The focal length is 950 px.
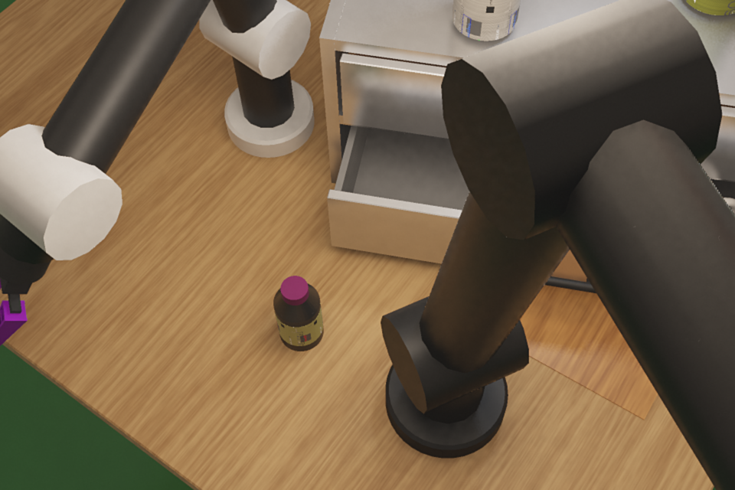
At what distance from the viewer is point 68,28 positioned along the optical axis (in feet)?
4.53

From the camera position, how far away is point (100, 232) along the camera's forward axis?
2.949 feet

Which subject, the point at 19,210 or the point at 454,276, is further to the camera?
the point at 19,210

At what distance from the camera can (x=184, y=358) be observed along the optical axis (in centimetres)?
110.5

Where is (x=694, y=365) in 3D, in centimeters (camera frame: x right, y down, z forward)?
(15.2, 5.6, 44.1)

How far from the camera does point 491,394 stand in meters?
1.04

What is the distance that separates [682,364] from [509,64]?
0.17 metres

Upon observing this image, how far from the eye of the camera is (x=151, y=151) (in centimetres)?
126.3

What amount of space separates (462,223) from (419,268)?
20.10 inches

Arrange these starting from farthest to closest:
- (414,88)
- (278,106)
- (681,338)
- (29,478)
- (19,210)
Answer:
1. (29,478)
2. (278,106)
3. (414,88)
4. (19,210)
5. (681,338)

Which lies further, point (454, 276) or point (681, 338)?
point (454, 276)

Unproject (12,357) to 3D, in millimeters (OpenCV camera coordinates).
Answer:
(-794, 253, 2125)

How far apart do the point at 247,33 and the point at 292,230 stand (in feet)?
0.83

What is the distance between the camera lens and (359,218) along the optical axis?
1.09m

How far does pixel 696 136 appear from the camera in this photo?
493 mm

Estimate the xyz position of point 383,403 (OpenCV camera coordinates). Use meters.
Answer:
(0.019, 0.179, 1.073)

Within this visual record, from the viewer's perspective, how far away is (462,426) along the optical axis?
102.0 centimetres

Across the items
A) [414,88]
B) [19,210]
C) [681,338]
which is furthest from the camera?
[414,88]

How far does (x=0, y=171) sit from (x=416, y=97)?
435 millimetres

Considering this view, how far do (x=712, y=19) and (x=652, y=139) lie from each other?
2.006ft

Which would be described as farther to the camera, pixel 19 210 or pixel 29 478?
pixel 29 478

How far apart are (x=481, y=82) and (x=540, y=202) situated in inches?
2.65

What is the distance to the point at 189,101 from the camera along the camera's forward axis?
4.286 ft
